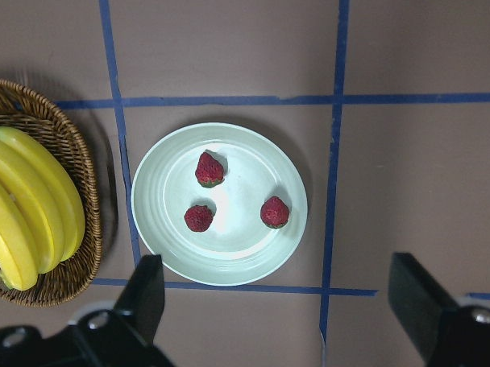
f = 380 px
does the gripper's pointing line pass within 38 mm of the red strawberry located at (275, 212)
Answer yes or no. No.
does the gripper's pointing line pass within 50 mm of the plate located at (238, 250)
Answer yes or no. No.
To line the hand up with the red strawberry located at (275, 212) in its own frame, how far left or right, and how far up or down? Right: 12 mm / down: 54 mm.
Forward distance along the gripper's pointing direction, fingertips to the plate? 273 mm.
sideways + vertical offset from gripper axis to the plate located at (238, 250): Left: 28 mm / down: 113 mm.
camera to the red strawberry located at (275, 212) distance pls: 404 mm.
